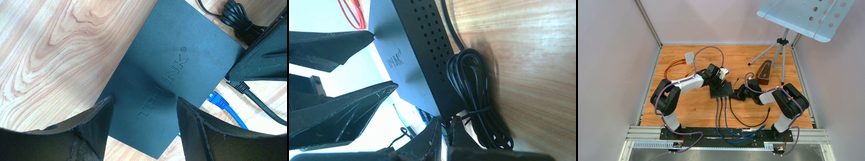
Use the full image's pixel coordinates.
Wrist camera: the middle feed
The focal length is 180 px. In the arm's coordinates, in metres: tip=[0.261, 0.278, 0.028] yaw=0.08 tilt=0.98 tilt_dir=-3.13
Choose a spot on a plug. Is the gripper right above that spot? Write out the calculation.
Plug: at (446, 129)
Where the gripper would land: (460, 111)
Offset right in the image ≈ 0.025 m, after correcting for the viewing angle (in raw pixels, the point is left of the landing spot)
Offset up in the image ≈ 0.030 m, after correcting for the viewing angle (in raw pixels, the point is below the landing spot)
Image right, in the arm's axes = (cos(yaw), sin(yaw)) = (cos(0.08), sin(0.08)) = (0.997, 0.080)
Image up, in the arm's axes = (-sin(yaw), cos(yaw)) = (-0.080, 0.997)
Move = offset right × image right + offset up × image up = 0.025 × (0.997, 0.080) + 0.030 × (-0.080, 0.997) = (0.023, 0.032) m
New position = tip + move = (0.261, 0.278) + (0.023, 0.032) = (0.284, 0.310) m
Length of the move = √(0.023² + 0.032²) = 0.039 m
Lined up (within 0.02 m)? 0.039 ≥ 0.02, so no
